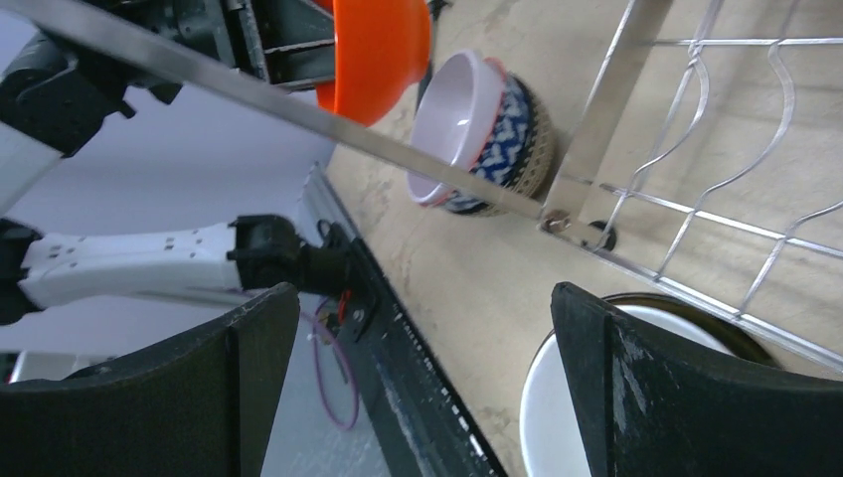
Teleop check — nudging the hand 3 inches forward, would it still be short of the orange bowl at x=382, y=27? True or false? True
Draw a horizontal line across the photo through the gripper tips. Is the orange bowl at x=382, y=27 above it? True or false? True
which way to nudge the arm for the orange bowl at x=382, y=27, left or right Left
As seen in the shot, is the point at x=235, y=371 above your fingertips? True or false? False
